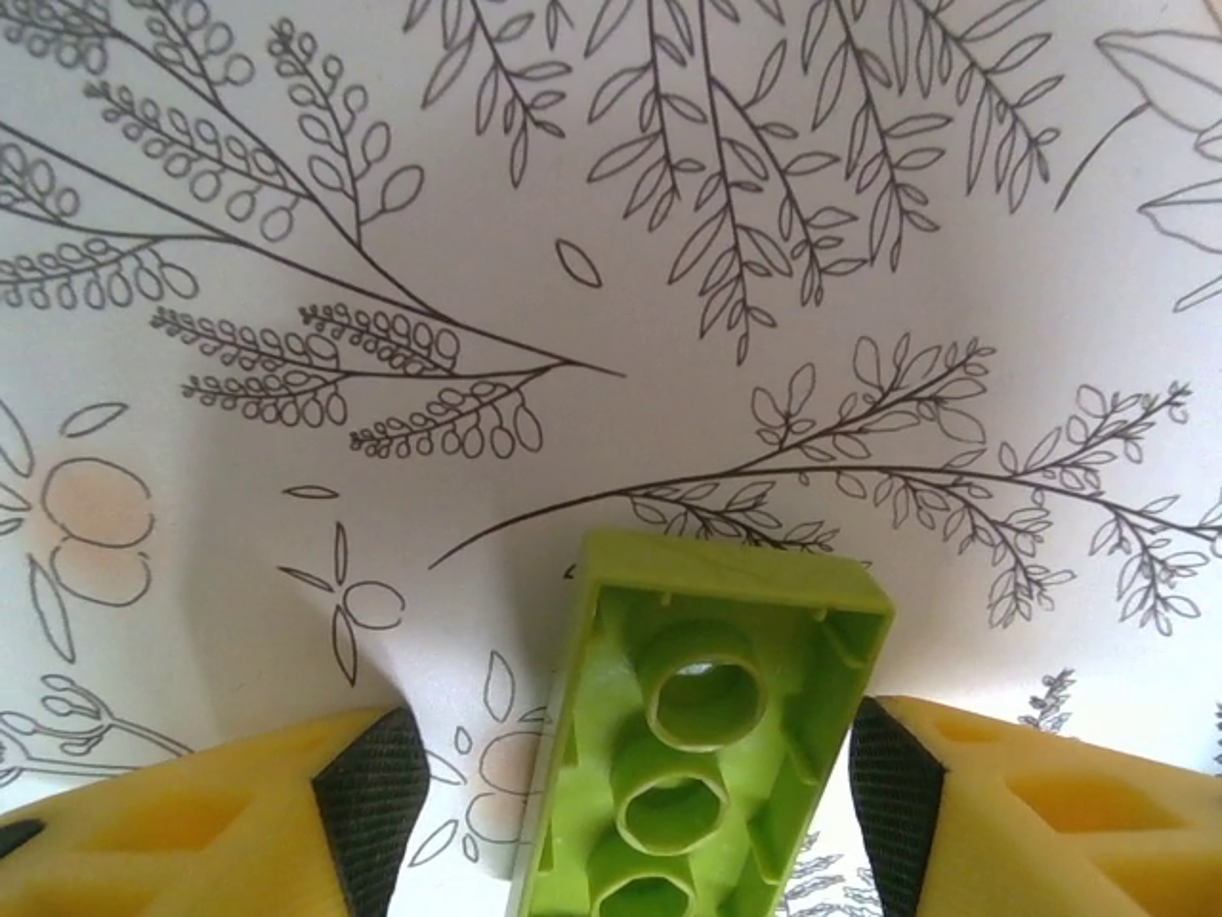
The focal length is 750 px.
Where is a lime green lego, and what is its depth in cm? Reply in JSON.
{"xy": [718, 663], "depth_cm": 8.1}
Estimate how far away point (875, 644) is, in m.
0.080
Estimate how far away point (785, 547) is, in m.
0.087
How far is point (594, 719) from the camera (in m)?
0.089
